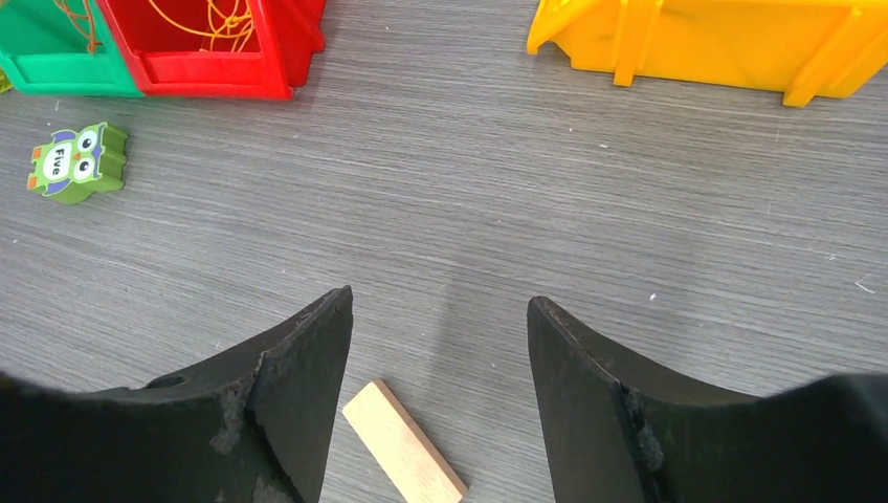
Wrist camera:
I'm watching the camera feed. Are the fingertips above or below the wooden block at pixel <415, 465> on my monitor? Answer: above
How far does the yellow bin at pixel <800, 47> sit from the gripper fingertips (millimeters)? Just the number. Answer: 210
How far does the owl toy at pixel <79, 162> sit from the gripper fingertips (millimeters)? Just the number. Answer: 335
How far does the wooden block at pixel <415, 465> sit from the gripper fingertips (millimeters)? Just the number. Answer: 122
